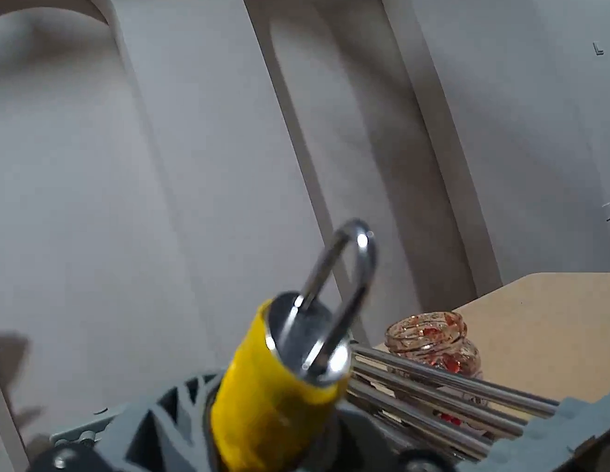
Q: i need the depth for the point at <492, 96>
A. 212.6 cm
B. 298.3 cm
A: A.
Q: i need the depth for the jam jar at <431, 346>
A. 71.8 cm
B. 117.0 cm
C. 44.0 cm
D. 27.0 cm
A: D.
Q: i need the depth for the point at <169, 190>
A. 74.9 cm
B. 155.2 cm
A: B.
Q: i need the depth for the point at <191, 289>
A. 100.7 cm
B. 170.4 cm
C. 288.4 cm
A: B.
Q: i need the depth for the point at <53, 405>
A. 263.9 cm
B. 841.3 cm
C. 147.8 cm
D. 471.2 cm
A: C.
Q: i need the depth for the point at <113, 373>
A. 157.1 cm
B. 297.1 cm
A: A.
